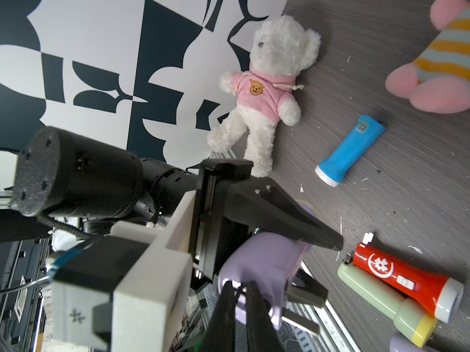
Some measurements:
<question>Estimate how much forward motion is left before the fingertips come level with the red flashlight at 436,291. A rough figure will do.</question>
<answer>9 centimeters more.</answer>
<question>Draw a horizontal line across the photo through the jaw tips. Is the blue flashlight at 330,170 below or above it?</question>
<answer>In the photo, the blue flashlight at 330,170 is above the jaw tips.</answer>
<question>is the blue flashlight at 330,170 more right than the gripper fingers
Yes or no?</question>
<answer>Yes.</answer>
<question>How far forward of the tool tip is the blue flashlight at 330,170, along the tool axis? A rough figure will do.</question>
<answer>It's 25 centimeters.</answer>
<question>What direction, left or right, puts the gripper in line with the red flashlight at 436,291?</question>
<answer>It's right for the red flashlight at 436,291.</answer>
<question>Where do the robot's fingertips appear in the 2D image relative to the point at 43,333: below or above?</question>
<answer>The robot's fingertips appear above the point at 43,333 in the 2D image.</answer>
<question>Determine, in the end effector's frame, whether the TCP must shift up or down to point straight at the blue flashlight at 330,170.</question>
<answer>Go down.</answer>
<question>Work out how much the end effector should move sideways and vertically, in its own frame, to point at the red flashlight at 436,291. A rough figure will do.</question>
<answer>It's 22 centimeters to the right and 13 centimeters down.</answer>
